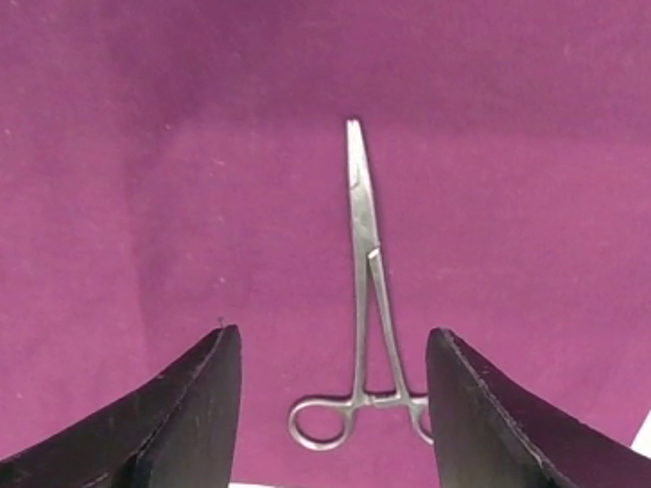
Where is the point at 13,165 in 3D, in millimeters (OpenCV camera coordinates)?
(-91, -23, 206)

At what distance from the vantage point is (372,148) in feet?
0.65

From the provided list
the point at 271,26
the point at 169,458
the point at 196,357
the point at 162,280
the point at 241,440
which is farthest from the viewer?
the point at 241,440

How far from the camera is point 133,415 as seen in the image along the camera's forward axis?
96 mm

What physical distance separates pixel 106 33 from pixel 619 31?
0.13 meters

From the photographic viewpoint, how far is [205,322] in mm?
240

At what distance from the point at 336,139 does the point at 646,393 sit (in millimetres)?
152

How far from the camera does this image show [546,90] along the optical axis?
0.18 meters

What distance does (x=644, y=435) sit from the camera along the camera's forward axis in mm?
268

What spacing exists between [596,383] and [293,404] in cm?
11.1

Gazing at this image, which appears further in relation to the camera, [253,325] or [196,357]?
[253,325]

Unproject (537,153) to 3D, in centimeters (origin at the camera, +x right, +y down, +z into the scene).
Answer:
(5.9, -2.5, 19.6)

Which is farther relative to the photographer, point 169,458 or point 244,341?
point 244,341

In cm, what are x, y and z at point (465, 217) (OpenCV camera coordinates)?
(4.2, -0.8, 21.0)

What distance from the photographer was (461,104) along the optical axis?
0.19 m

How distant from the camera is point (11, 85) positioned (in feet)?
0.63

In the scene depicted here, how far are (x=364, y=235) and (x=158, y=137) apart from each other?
0.07 meters

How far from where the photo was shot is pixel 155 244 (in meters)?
0.22

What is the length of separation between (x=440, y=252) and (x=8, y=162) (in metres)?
0.13

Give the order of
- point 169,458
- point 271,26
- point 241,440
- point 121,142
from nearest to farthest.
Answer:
point 169,458 < point 271,26 < point 121,142 < point 241,440

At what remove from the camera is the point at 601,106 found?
187mm

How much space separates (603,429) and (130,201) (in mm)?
192
